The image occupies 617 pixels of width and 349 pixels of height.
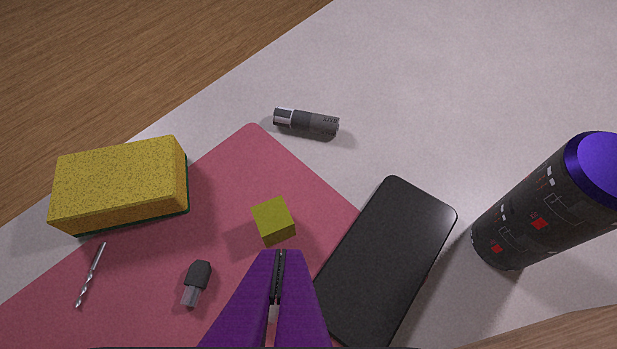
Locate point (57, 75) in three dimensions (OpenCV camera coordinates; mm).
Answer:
(-1315, -517, 1685)

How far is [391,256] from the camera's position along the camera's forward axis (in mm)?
275

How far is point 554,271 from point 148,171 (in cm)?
36.4

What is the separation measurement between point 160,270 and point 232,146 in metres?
0.14

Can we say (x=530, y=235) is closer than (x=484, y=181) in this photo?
Yes

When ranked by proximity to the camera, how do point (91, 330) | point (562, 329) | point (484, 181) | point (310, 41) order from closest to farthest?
point (562, 329)
point (91, 330)
point (484, 181)
point (310, 41)

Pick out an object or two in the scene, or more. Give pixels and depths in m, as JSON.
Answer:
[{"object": "block", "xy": [273, 221], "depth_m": 0.270}, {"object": "battery", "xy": [305, 121], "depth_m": 0.338}, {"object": "phone", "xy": [382, 263], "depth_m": 0.272}, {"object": "can", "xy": [553, 206], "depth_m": 0.191}, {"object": "sponge", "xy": [119, 186], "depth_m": 0.280}, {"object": "plug", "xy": [196, 282], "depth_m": 0.264}]

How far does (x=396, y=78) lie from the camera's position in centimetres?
39.2

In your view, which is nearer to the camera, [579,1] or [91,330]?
[91,330]

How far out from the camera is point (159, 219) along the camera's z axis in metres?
0.30

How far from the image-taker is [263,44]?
5.822 ft

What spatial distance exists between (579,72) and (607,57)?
0.170 feet

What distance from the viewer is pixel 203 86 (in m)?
1.63

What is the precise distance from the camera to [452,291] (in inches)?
10.62

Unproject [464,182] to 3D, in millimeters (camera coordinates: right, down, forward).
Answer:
(155, 8, 320)

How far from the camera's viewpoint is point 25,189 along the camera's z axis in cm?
135.3

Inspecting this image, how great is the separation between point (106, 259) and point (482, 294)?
326 mm

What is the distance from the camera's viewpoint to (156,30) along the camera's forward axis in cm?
185.4
